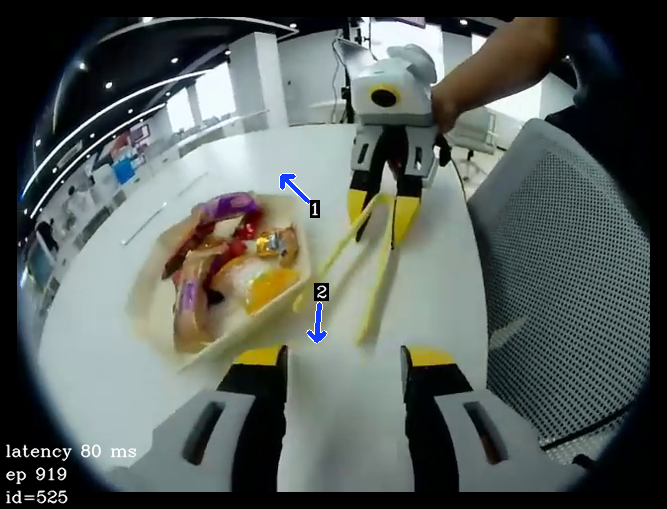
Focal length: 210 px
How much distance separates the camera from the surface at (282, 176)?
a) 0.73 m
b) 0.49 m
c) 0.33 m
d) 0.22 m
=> c)
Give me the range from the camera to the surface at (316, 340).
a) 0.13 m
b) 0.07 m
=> a)
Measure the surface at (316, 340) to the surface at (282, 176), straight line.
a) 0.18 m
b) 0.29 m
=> b)
